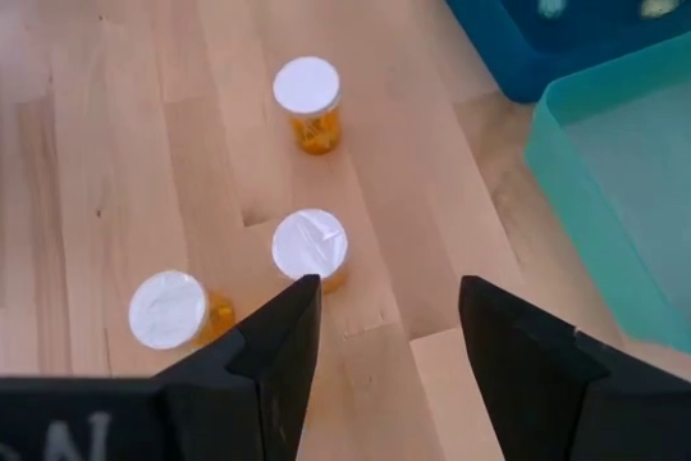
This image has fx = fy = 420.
Q1. Ranking the blue bin located at (x=589, y=24) and the white cap located at (x=168, y=305) by distance from the camera, which comes out farther?
A1. blue bin

Q2. Would you mind estimating how wide the white cap located at (x=168, y=305) is? Give it in cm.
A2. 4.4

